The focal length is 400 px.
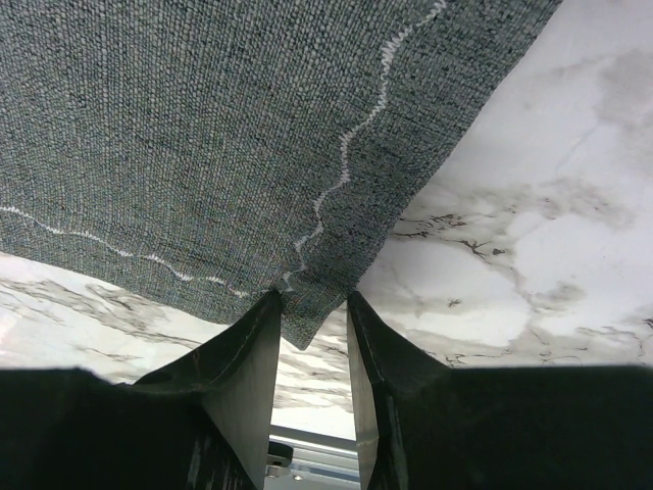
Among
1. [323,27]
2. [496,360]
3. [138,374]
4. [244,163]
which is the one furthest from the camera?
[138,374]

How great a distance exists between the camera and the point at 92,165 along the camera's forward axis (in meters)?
0.114

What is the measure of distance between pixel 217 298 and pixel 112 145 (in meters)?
0.068

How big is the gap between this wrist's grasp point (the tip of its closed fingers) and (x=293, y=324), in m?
0.020

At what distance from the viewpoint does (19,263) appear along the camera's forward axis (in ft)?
0.515

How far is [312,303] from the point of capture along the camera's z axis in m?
0.152

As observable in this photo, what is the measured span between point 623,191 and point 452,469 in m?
0.102

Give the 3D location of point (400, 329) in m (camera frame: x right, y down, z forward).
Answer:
(0.029, 0.033, 0.164)

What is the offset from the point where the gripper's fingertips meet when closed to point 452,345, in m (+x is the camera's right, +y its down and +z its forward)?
(0.058, 0.022, 0.020)

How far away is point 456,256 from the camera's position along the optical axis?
128mm

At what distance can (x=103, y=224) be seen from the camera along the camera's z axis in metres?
0.130

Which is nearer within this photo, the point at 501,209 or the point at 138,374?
the point at 501,209

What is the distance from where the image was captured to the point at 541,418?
0.031m

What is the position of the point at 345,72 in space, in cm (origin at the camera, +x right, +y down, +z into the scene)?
(0.4, -3.8, 8.7)

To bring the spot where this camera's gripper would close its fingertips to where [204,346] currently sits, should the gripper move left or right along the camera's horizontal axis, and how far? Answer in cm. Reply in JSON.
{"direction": "left", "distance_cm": 2.3}

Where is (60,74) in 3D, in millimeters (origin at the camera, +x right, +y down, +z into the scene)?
(-64, -41, 94)

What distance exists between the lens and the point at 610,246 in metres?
0.118

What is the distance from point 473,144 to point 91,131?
3.89 inches

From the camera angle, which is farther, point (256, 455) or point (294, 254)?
point (294, 254)

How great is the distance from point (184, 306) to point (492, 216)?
11.9 cm

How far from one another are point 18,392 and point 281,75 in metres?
0.077

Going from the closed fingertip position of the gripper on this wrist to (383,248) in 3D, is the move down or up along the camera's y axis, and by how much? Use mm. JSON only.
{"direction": "up", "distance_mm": 19}

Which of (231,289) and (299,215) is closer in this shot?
(299,215)

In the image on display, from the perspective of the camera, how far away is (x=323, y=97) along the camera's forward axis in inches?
3.61

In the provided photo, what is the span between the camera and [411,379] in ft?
0.228

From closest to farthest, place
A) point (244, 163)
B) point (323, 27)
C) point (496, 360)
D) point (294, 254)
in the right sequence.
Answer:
point (323, 27) < point (244, 163) < point (294, 254) < point (496, 360)

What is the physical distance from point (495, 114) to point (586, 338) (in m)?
0.111
